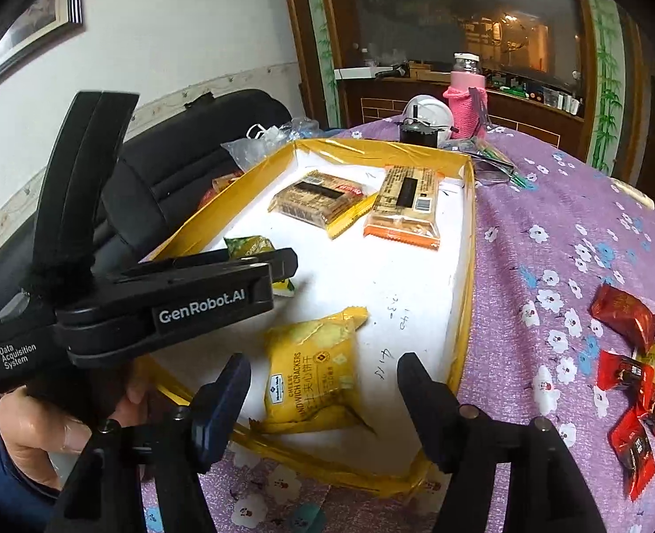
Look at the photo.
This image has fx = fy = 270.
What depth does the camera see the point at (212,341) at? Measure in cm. approximately 17.5 cm
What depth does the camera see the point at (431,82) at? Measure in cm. approximately 92.2 cm
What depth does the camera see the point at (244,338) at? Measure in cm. approximately 17.5 cm
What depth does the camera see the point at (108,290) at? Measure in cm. approximately 7.1 cm
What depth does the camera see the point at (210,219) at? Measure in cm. approximately 25.1 cm
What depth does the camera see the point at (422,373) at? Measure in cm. approximately 9.3 cm
